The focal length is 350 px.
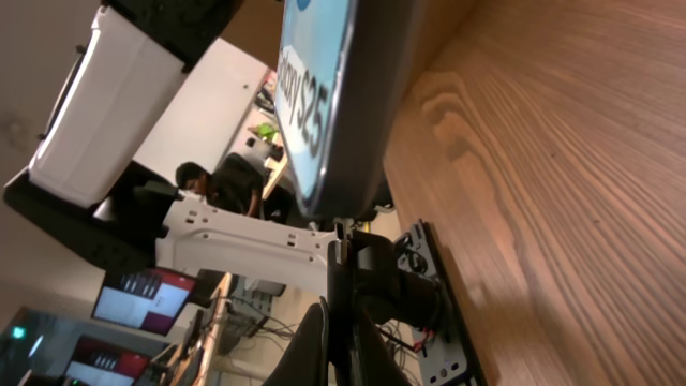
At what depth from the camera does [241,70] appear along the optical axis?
234.3 centimetres

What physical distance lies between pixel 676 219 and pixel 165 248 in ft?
1.475

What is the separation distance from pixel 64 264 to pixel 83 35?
6.649 feet

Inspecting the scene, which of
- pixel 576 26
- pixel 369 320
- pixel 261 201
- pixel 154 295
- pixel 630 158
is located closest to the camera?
pixel 369 320

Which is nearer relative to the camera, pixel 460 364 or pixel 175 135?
pixel 460 364

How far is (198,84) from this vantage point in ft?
7.733

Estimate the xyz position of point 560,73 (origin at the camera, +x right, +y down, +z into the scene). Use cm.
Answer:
(29.3, -15.8, 45.8)

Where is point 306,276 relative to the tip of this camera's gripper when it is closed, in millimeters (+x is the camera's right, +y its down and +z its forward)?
(-36, 55, 277)

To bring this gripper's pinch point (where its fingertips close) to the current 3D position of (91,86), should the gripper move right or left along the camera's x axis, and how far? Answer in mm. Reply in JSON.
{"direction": "left", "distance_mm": 164}

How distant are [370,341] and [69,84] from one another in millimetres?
278

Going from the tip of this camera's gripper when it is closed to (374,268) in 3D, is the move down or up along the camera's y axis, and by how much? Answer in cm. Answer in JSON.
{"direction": "down", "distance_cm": 4.7}

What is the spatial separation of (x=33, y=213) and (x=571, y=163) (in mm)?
525

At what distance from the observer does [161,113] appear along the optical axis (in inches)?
9.96

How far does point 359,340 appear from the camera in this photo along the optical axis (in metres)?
0.070

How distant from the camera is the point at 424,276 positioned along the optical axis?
0.473 m

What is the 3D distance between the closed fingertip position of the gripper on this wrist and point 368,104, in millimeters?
73

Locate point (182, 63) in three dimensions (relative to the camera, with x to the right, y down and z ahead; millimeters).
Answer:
(-98, -80, 216)

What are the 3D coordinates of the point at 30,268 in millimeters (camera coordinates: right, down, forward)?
(-2746, 678, 3059)

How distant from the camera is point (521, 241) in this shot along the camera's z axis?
1.325 feet

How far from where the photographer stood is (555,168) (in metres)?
0.403

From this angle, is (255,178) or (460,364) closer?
(460,364)

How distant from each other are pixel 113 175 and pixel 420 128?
0.571 m

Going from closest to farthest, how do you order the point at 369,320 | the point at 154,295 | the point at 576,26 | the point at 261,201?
the point at 369,320 < the point at 576,26 < the point at 154,295 < the point at 261,201

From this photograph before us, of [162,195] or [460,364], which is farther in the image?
[460,364]

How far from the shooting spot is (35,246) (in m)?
2.957

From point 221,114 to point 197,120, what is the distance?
0.178 metres

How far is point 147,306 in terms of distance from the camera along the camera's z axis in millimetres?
1540
